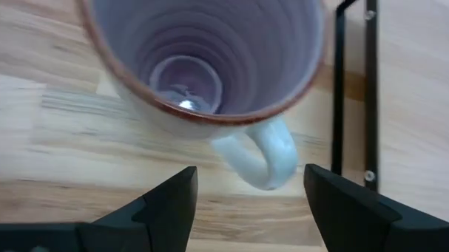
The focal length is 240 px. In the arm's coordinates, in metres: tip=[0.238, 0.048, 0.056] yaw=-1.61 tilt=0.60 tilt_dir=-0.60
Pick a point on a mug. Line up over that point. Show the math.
Mug: at (198, 92)
Spot straight below the gripper: (209, 173)
Offset right in the image ≈ -0.012 m
Offset up in the image ≈ 0.057 m
Image right, in the arm's axes = (cos(yaw), sin(yaw)) = (cos(-1.61), sin(-1.61)) = (-0.039, -0.999)
Image up, in the arm's axes = (-sin(yaw), cos(yaw)) = (0.999, -0.039)
Move = offset right * image right + offset up * image up = -0.012 * (-0.039, -0.999) + 0.057 * (0.999, -0.039) = (0.057, 0.010) m
Goal = tip + move = (0.238, 0.048) + (0.057, 0.010) = (0.295, 0.058) m
Distance to move = sqrt(0.057^2 + 0.010^2) = 0.058 m
Lined up before the move (within 0.02 m)? 0.058 >= 0.02, so no
